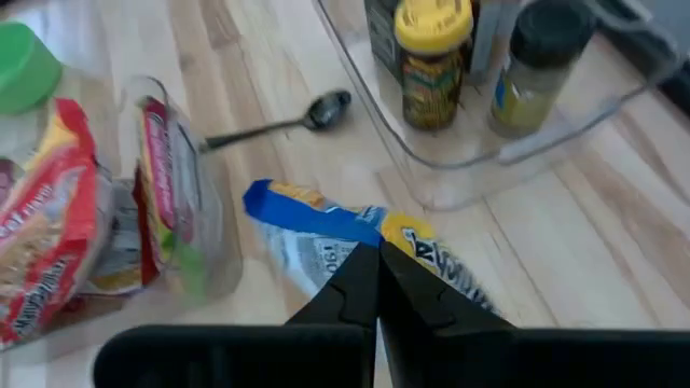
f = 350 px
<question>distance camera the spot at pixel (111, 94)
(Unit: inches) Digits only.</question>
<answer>16.7</answer>
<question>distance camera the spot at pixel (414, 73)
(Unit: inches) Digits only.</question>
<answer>10.0</answer>
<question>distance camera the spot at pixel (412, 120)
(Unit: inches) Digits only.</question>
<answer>12.4</answer>
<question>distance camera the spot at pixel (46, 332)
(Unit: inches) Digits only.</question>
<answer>12.5</answer>
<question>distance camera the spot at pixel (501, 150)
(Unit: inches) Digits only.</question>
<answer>11.9</answer>
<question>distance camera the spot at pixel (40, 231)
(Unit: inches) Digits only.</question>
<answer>8.2</answer>
